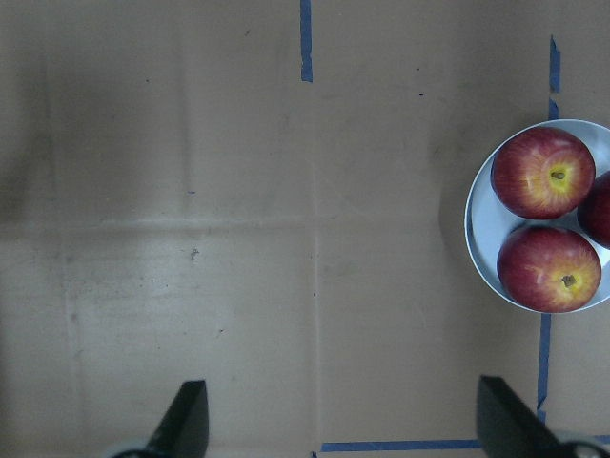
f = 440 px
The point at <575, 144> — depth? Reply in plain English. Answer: The depth is 352 millimetres.
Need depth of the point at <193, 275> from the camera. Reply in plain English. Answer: About 434 millimetres from the camera.
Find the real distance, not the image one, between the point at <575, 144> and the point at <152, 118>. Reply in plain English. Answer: ~370 millimetres
